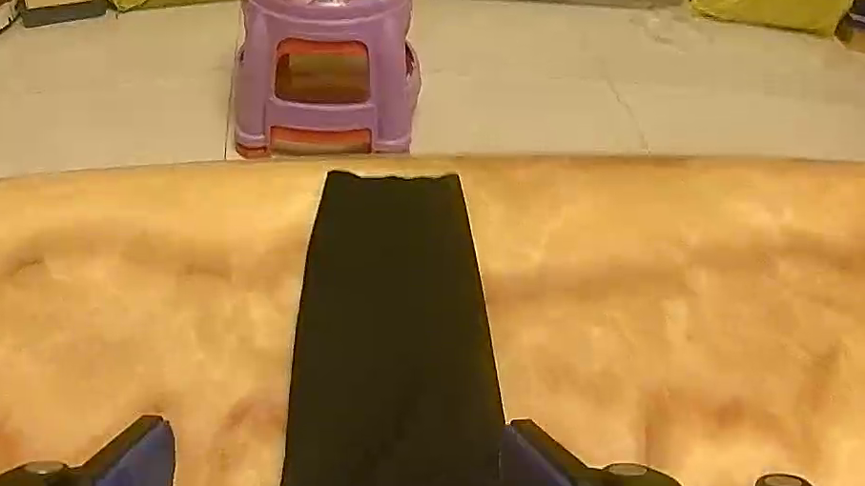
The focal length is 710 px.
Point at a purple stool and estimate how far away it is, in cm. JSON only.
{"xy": [325, 7], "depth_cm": 95.3}
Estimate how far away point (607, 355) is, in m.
0.332
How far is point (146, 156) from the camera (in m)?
1.205
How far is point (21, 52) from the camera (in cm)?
147.2
